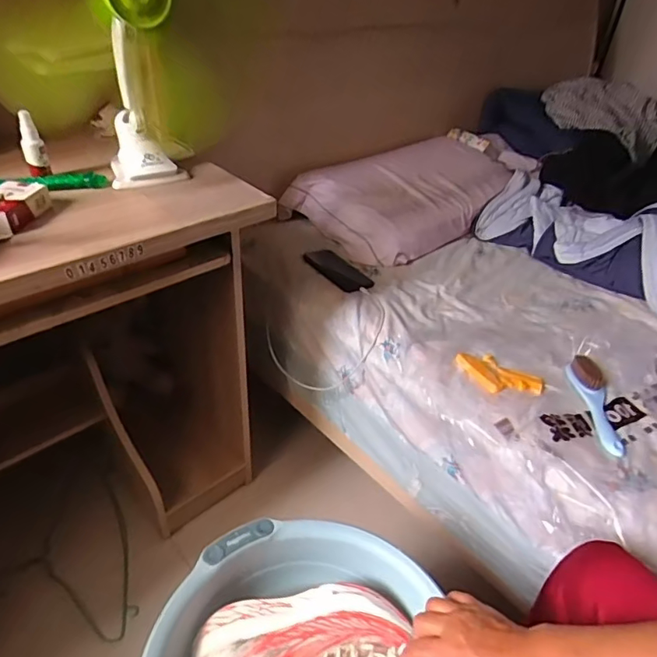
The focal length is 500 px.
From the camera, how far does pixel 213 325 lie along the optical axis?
1.35m

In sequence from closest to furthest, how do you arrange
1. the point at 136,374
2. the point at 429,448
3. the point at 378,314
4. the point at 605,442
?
1. the point at 605,442
2. the point at 429,448
3. the point at 378,314
4. the point at 136,374

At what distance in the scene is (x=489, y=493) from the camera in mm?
815

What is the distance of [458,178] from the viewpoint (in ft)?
4.23

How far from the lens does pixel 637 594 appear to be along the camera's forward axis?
1.739 ft

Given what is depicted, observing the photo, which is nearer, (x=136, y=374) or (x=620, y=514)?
(x=620, y=514)

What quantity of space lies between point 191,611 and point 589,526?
54.0 cm

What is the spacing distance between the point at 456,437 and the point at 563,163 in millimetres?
913

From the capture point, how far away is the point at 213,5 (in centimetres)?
107.3

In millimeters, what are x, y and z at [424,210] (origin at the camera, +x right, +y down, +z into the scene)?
(225, -276, 1172)

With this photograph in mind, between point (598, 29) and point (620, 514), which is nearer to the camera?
point (620, 514)

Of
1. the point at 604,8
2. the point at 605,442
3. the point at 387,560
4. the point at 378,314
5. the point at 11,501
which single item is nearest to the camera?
the point at 387,560

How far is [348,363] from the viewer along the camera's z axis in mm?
977

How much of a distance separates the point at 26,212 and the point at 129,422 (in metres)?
0.80

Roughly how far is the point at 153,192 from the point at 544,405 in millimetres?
690

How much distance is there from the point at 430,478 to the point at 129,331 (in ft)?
2.78

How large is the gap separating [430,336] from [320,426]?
379 mm

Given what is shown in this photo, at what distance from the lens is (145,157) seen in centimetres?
77.3

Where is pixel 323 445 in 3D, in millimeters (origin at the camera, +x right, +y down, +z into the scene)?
(-12, 282, 1206)

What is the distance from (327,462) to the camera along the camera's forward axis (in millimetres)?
1178

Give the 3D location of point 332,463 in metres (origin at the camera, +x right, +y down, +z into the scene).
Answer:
(0.010, 0.315, 1.169)

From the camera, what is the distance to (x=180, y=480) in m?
1.14

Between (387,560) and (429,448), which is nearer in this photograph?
(387,560)
